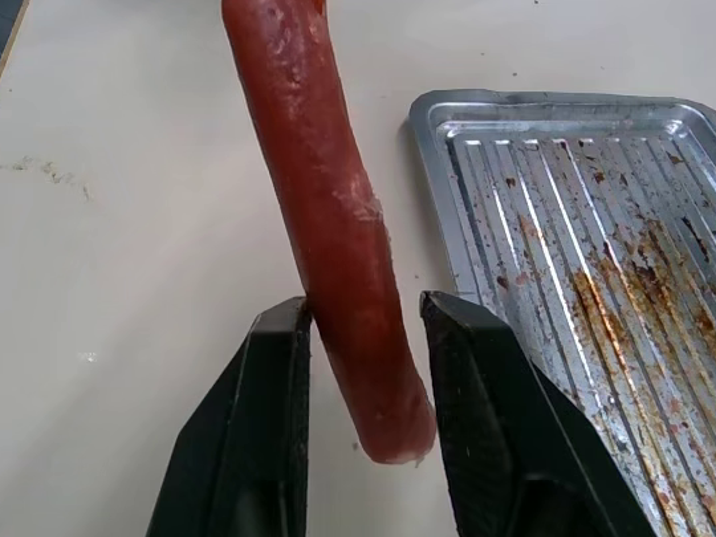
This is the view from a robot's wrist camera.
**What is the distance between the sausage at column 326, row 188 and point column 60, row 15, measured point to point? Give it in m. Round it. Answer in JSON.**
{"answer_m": 0.24}

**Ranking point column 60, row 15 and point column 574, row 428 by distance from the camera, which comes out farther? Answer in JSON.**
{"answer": "point column 60, row 15"}

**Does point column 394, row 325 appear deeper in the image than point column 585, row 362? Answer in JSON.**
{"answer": false}

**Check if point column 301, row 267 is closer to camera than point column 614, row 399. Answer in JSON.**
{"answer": true}

